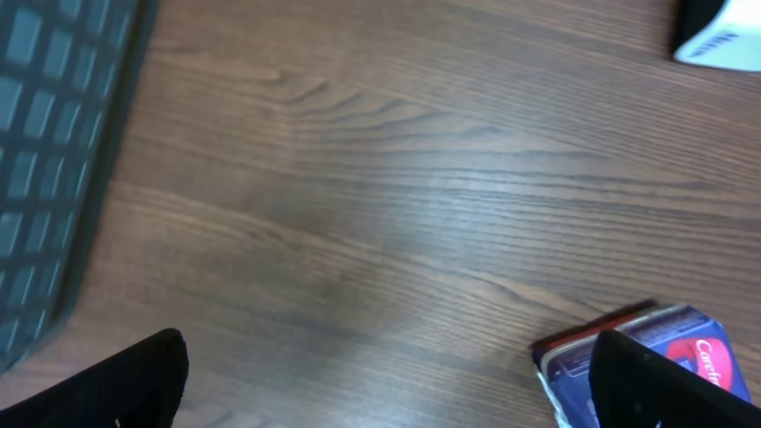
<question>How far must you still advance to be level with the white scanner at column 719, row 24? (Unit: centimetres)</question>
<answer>I'd say 23.0 centimetres.</answer>
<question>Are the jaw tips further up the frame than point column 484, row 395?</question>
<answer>Yes.</answer>
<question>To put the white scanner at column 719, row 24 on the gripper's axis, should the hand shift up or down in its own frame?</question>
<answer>Go up.</answer>
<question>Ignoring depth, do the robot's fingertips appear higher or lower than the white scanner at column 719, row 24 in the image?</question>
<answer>The robot's fingertips are lower in the image.</answer>
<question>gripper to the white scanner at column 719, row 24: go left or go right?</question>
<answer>Going by the photo, right.</answer>
